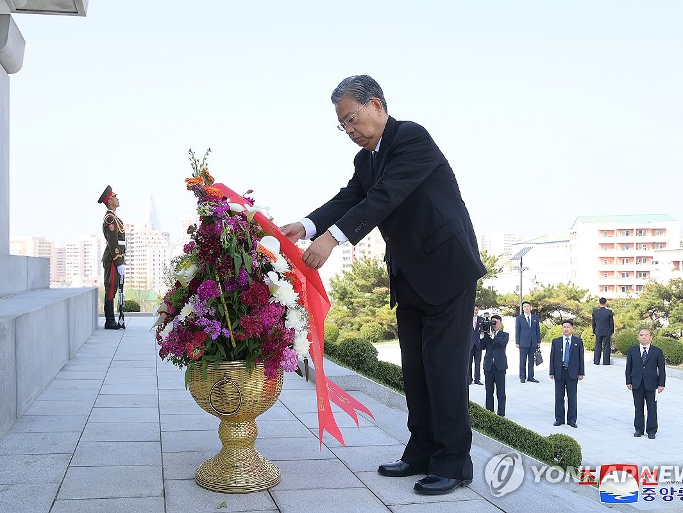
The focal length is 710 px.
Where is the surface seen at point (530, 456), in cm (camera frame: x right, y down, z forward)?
(195, 206, 729)

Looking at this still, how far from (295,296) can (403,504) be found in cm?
109

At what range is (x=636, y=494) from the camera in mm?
7228

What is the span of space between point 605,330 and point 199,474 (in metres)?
19.6

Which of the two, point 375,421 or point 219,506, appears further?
point 375,421

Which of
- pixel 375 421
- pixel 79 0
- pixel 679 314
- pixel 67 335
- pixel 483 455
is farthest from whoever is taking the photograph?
pixel 679 314

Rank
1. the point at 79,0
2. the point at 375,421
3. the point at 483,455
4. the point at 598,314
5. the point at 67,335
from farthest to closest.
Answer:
1. the point at 598,314
2. the point at 79,0
3. the point at 67,335
4. the point at 375,421
5. the point at 483,455

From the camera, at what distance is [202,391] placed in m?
3.44

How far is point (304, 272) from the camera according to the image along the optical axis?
141 inches

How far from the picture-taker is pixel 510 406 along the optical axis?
50.3 feet

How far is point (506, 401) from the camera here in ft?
52.8

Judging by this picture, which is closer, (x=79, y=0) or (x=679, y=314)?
(x=79, y=0)

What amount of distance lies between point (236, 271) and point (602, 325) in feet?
64.1

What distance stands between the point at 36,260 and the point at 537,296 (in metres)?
32.1

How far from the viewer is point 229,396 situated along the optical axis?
3403 mm

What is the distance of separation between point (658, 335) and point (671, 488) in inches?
914

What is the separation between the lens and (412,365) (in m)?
3.73

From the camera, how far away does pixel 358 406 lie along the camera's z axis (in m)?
4.15

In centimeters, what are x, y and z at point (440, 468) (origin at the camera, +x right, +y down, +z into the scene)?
(48, 102, 341)

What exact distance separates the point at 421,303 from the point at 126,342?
324 inches

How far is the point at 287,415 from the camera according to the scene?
17.4 feet

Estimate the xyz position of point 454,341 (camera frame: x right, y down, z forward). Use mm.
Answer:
(555, 416, 3474)

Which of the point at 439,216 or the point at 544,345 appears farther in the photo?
the point at 544,345
